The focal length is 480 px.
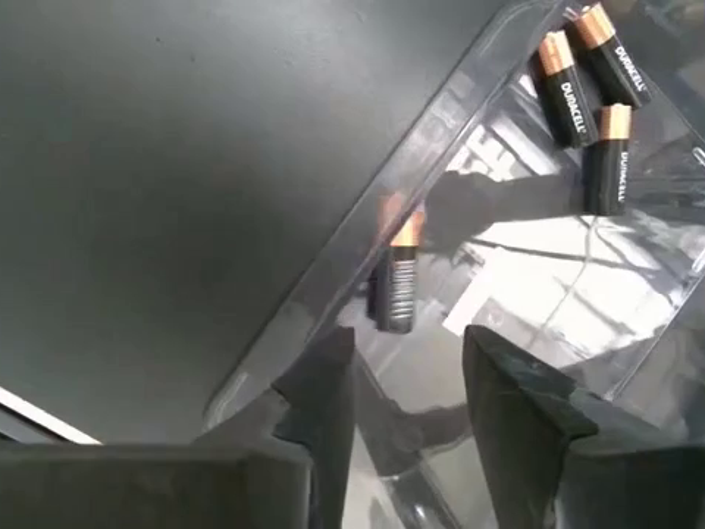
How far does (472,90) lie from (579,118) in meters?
0.045

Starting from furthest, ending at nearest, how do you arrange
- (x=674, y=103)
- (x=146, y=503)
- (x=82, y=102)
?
(x=674, y=103)
(x=82, y=102)
(x=146, y=503)

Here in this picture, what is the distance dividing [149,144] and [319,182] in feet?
0.193

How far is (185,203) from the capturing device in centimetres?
16.6

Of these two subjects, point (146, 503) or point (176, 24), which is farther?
point (176, 24)

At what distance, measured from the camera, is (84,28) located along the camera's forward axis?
5.96 inches

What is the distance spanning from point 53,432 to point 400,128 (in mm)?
166

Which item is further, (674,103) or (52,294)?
(674,103)

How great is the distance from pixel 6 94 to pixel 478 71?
0.160m

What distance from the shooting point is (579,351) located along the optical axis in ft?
0.687

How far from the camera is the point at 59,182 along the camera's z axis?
15.7cm

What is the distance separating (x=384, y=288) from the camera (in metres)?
0.183

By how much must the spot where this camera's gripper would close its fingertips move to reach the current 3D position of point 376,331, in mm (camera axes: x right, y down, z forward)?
(-2, 7, 80)

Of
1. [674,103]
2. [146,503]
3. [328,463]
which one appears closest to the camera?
[146,503]

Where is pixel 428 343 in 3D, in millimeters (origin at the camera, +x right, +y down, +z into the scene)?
(31, 32, 194)

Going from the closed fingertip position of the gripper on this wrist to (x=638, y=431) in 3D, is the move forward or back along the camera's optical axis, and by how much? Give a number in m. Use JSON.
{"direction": "back", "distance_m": 0.048}

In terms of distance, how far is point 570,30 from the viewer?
18.5cm

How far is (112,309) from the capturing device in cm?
16.6

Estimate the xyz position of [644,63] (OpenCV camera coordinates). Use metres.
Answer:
(0.120, -0.082, 0.193)

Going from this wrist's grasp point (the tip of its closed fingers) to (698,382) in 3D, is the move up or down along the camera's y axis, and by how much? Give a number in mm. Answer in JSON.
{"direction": "down", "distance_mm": 38}

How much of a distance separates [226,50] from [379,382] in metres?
0.134

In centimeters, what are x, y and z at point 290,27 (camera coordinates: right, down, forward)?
(-2.1, -8.1, 16.4)

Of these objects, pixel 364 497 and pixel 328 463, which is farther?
pixel 364 497

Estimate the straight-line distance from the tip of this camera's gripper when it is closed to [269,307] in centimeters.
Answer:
8.1

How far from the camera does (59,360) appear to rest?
165mm

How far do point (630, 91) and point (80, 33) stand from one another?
0.652 ft

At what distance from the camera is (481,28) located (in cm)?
17.7
